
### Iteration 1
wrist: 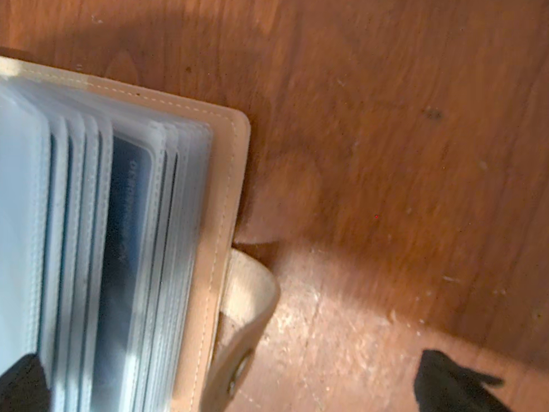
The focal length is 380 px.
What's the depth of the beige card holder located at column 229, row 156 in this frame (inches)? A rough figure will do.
4 inches

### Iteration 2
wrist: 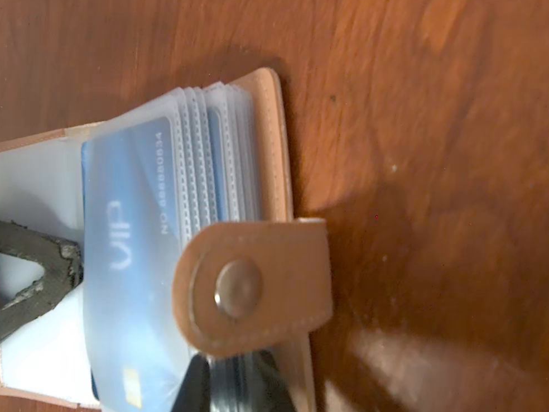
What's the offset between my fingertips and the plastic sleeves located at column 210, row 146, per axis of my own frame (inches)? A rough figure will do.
left by 0 inches, up by 2 inches, forward by 1 inch
